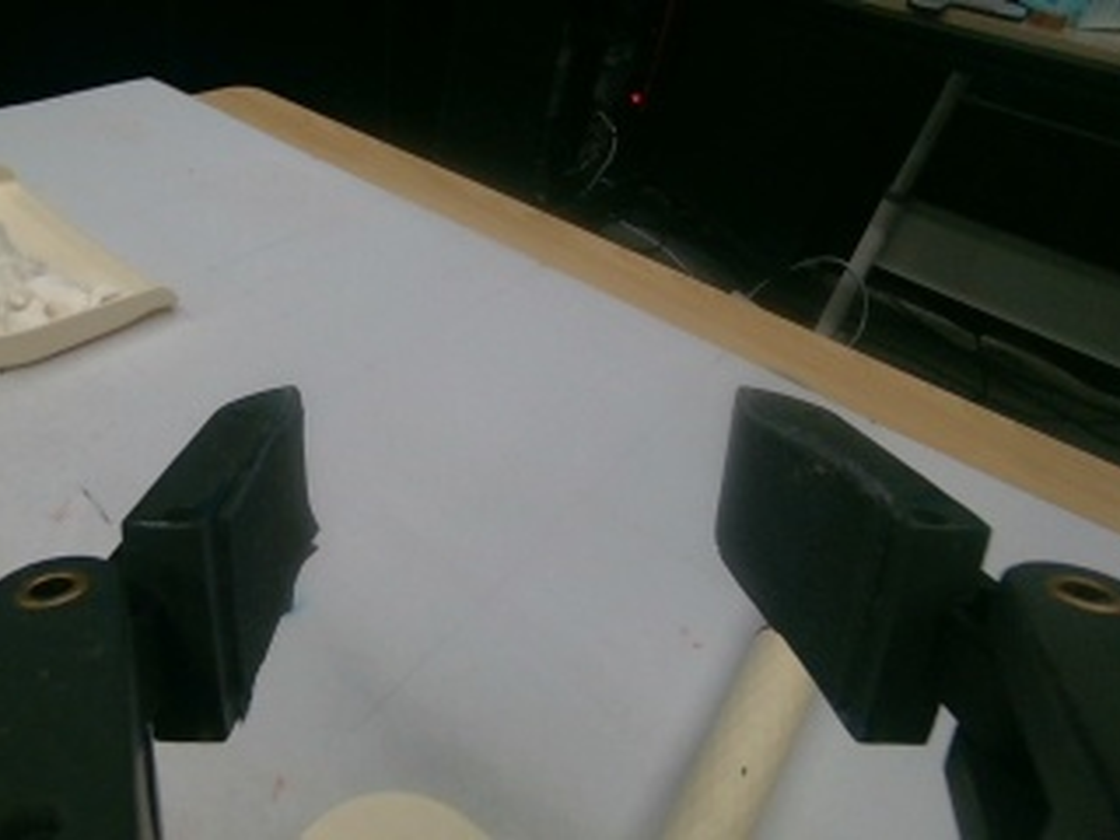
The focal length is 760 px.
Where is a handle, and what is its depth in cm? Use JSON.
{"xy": [747, 750], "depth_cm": 23.6}
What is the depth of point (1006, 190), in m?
1.34
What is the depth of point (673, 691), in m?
0.25
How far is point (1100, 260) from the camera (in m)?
1.30
